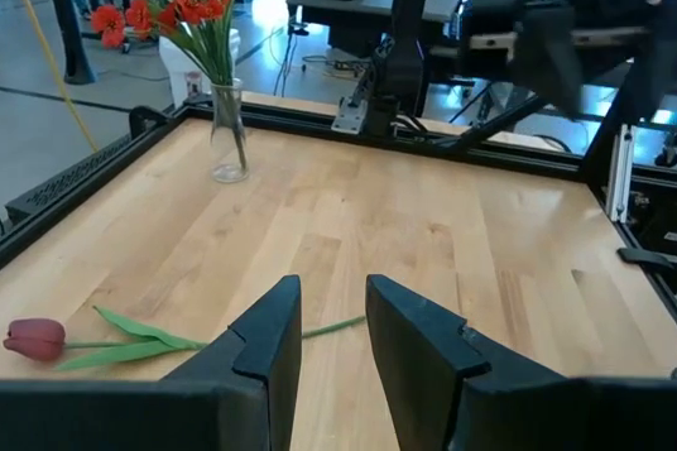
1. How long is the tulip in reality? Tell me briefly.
Somewhere around 4.9 centimeters.
